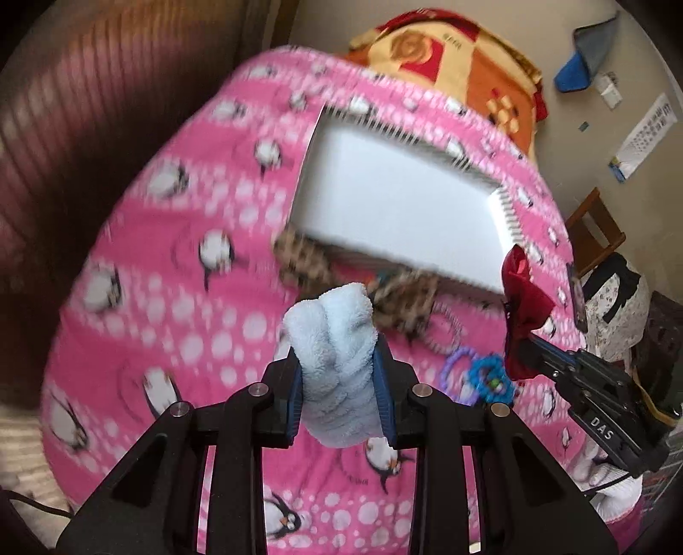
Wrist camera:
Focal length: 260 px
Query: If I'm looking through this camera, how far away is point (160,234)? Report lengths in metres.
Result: ~0.206 metres.
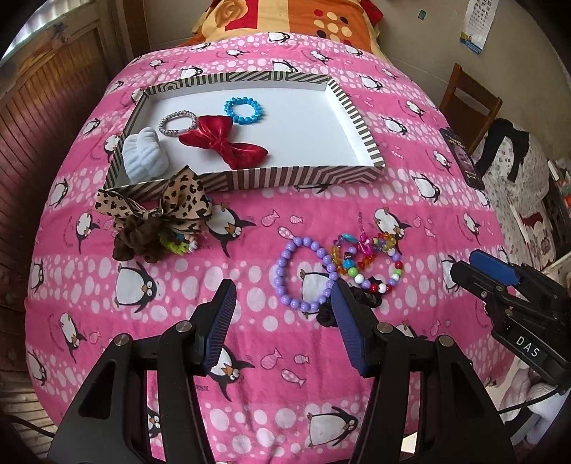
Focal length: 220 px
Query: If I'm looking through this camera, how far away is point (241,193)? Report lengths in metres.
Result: ~0.238 metres.
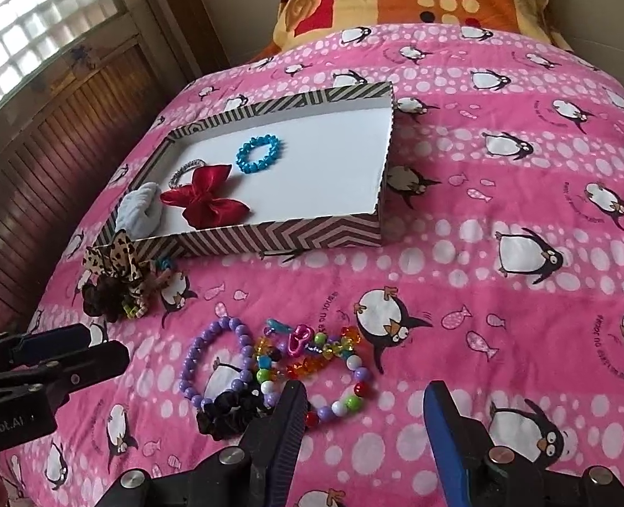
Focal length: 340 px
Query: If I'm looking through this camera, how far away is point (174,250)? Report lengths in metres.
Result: ~0.312 metres.
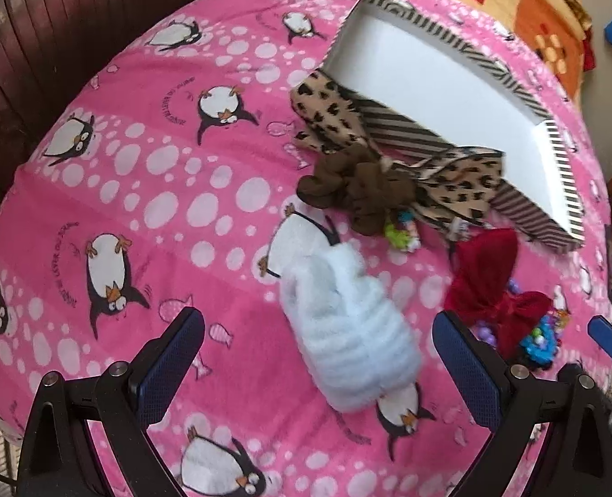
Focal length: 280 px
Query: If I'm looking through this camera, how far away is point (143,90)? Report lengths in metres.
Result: ~0.161 metres.
